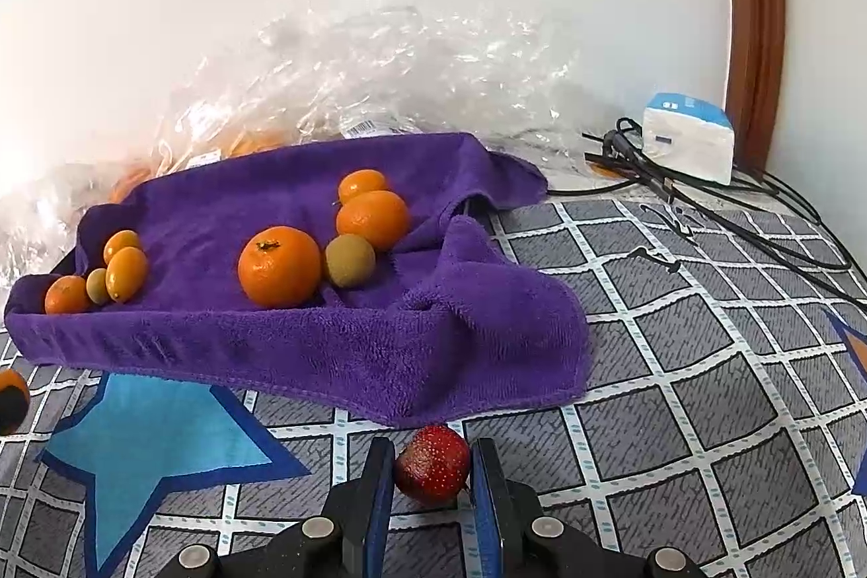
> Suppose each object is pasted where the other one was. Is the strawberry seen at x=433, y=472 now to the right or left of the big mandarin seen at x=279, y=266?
left
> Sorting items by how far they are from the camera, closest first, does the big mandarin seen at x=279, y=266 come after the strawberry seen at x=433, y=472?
yes
